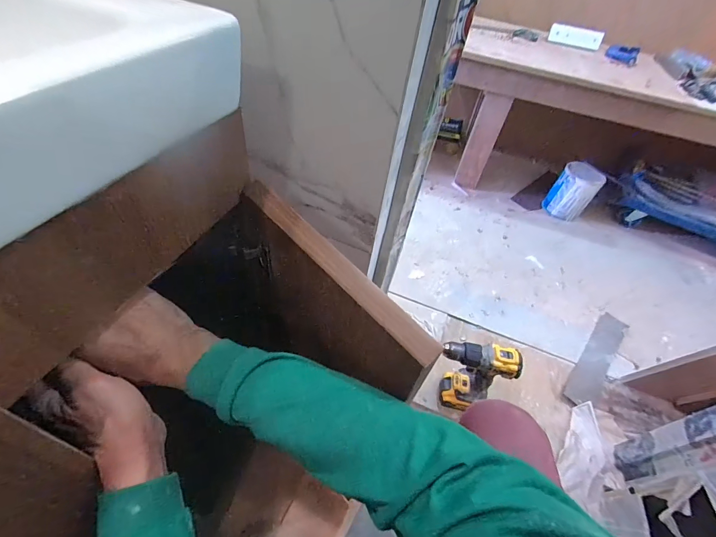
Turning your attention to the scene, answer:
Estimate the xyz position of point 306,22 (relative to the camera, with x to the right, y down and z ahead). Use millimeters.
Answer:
(-51, -245, 337)

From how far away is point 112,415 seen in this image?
287mm

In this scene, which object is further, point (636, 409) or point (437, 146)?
point (437, 146)

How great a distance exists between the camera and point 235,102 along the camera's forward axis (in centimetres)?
30.4

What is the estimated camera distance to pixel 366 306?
287mm

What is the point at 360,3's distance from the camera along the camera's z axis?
0.312 metres

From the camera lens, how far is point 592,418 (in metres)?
0.921

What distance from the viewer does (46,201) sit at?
0.613ft

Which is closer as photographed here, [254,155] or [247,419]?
[247,419]

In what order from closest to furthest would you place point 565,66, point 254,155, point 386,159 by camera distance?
point 386,159
point 254,155
point 565,66

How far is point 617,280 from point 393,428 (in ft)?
4.566

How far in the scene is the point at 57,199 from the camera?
0.633 ft

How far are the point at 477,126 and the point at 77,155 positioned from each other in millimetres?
1543

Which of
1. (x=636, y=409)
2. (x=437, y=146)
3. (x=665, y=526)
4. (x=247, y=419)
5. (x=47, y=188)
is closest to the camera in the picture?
(x=47, y=188)

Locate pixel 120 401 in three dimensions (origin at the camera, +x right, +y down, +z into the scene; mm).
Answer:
(-205, 115, 293)

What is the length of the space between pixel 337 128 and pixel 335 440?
1.098ft

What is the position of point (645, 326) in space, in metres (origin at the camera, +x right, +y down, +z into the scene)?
(1.021, 0.206, 1.203)

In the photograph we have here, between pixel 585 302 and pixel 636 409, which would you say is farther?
pixel 585 302

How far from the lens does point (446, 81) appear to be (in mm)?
408

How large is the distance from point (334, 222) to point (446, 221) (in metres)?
1.039

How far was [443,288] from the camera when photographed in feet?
3.915

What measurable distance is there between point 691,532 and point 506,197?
1.310m

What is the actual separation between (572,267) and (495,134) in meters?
0.632
